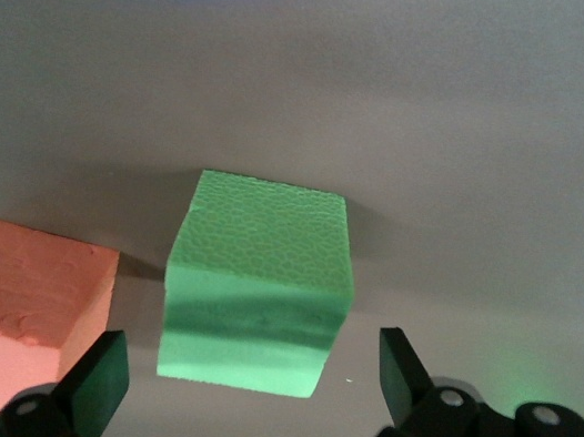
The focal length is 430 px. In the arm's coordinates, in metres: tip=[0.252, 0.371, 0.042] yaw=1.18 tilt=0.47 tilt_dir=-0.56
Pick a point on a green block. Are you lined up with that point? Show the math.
Green block: at (258, 284)
Spot straight below the gripper: (254, 335)
Error right in the image ≈ 0.005 m
Error up in the image ≈ 0.044 m
Image right, in the arm's axes = (cos(yaw), sin(yaw)) = (cos(1.18), sin(1.18)) = (0.381, 0.925)
Image up, in the arm's axes = (-sin(yaw), cos(yaw)) = (-0.925, 0.381)
Move = error right × image right + error up × image up = 0.005 × (0.381, 0.925) + 0.044 × (-0.925, 0.381) = (-0.039, 0.021) m
Goal = tip + move = (0.252, 0.371) + (-0.039, 0.021) = (0.213, 0.392) m
Length of the move = √((-0.039)² + 0.021²) = 0.044 m
Lined up (within 0.02 m)? 0.044 ≥ 0.02, so no
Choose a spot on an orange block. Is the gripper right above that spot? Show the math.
Orange block: at (13, 311)
Spot straight below the gripper: (254, 335)
Error right in the image ≈ -0.095 m
Error up in the image ≈ 0.005 m
Image right, in the arm's axes = (cos(yaw), sin(yaw)) = (cos(1.18), sin(1.18)) = (0.381, 0.925)
Image up, in the arm's axes = (-sin(yaw), cos(yaw)) = (-0.925, 0.381)
Move = error right × image right + error up × image up = -0.095 × (0.381, 0.925) + 0.005 × (-0.925, 0.381) = (-0.041, -0.086) m
Goal = tip + move = (0.252, 0.371) + (-0.041, -0.086) = (0.211, 0.285) m
Length of the move = √((-0.041)² + (-0.086)²) = 0.095 m
Lined up (within 0.02 m)? 0.095 ≥ 0.02, so no
